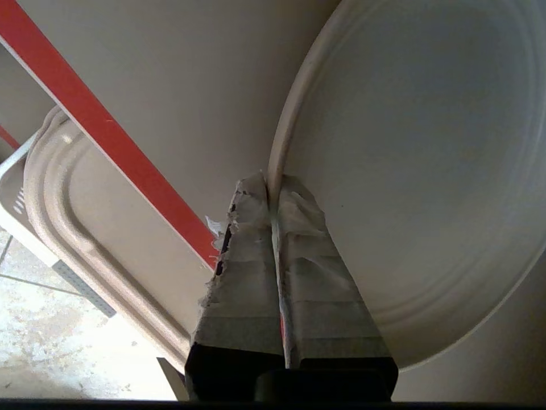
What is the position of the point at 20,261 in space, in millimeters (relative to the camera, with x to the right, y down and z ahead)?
(-388, 86, 529)

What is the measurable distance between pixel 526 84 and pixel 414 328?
0.15 metres

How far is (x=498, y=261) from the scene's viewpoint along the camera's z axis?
24.4 cm

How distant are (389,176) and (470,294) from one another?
0.10m

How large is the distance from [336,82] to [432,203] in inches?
4.25

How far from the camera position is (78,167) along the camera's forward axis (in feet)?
0.70

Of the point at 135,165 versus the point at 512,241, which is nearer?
the point at 135,165

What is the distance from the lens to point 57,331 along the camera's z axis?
1.903 ft

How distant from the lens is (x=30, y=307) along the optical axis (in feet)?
1.80

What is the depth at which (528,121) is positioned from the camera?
225mm

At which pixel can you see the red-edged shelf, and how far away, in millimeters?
[103,123], 117 millimeters

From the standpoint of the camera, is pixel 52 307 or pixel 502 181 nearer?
pixel 502 181

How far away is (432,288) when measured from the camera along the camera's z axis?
242mm

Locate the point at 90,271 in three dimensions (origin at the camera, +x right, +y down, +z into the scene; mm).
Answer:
(-116, 42, 224)

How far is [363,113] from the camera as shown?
0.610ft

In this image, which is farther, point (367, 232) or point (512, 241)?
point (512, 241)

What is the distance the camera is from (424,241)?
0.24 meters

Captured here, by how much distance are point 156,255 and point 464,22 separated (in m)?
0.21
